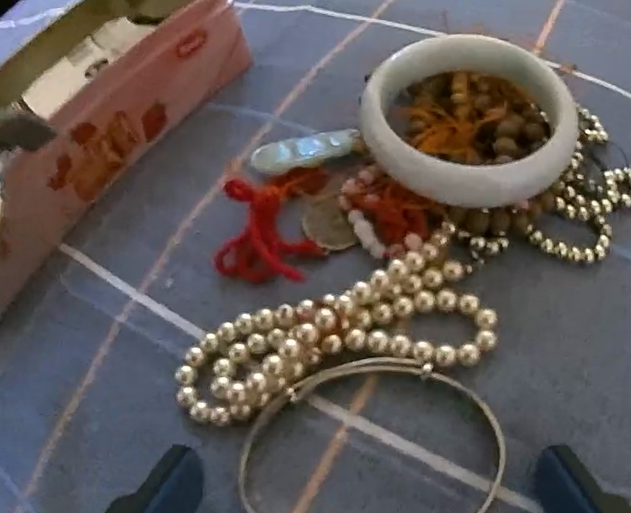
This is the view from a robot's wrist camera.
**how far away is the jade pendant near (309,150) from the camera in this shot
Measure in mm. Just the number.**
164

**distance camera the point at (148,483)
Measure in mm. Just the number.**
86

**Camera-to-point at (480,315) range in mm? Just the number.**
123

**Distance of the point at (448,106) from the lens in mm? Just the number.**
150

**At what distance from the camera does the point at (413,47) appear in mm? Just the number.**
149

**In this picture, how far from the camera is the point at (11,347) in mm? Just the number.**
156

